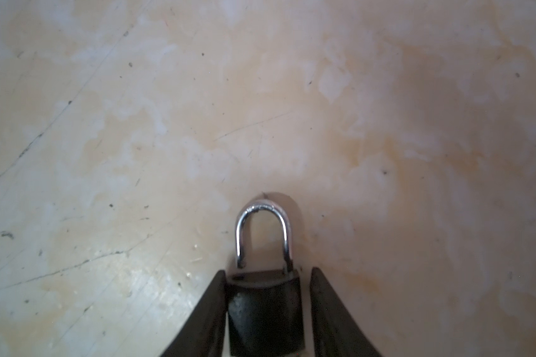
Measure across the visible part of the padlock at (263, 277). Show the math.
Actual size ~ 3.0 cm
Edges: (227, 280), (298, 275)
Apparent size = sqrt((298 - 227)**2 + (280 - 275)**2) = 71 px
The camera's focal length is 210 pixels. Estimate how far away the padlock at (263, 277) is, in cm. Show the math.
Distance = focal length * actual size / apparent size = 210 * 3.0 / 71 = 8.9 cm
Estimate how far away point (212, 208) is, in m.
0.101
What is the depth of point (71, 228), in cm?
10.1
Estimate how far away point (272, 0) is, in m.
0.109
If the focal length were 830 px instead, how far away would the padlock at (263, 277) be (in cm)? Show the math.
Distance = focal length * actual size / apparent size = 830 * 3.0 / 71 = 35.1 cm
